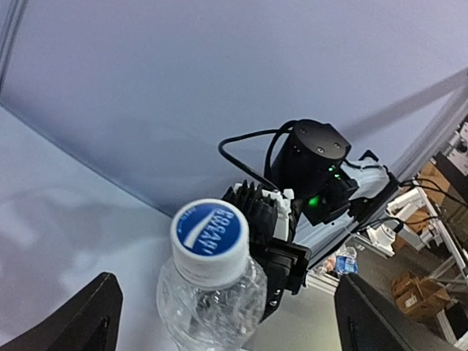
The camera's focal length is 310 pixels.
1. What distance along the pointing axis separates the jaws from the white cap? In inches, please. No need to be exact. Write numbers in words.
one inch
